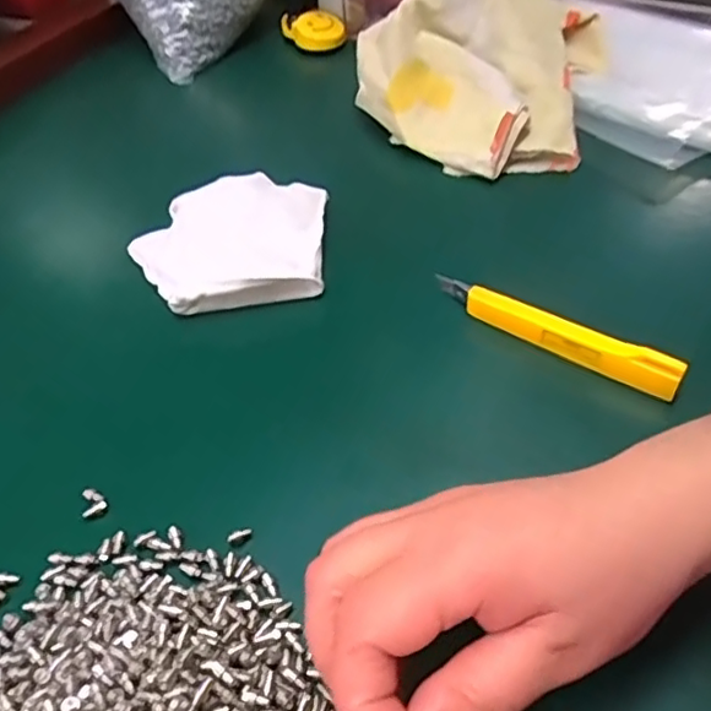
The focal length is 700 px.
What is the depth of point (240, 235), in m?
0.396
